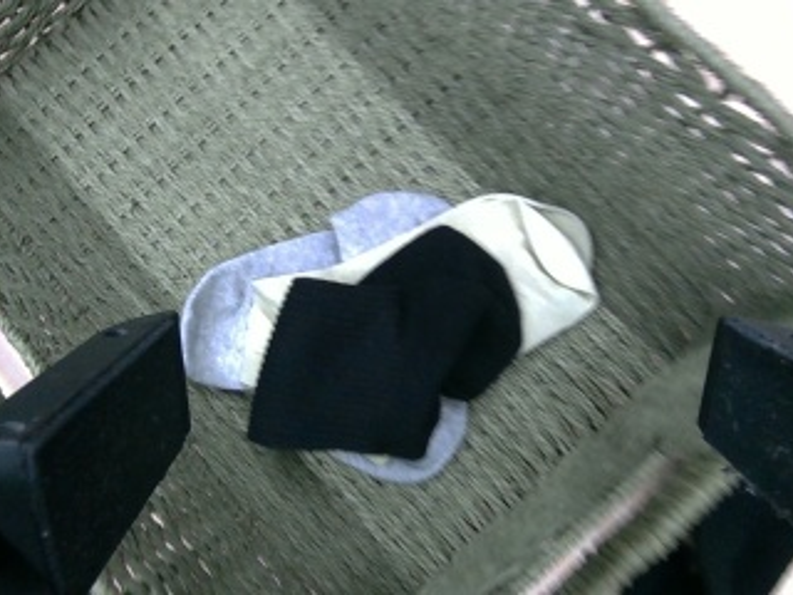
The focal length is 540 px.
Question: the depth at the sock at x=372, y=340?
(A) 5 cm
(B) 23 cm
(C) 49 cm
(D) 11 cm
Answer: (B) 23 cm

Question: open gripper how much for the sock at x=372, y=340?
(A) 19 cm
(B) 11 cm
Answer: (B) 11 cm

